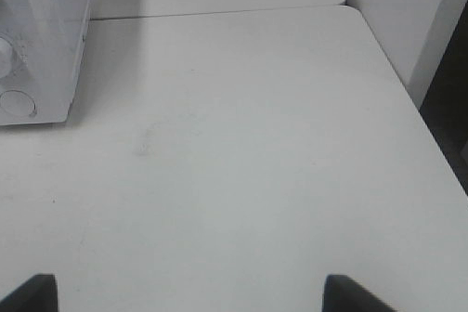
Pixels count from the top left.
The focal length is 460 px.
- Pulling the round button at column 17, row 103 toward the side edge of the photo it's farthest from: right or left?
- right
- Would someone who claims the round button at column 17, row 103 lies left of the image centre be mistaken?
- no
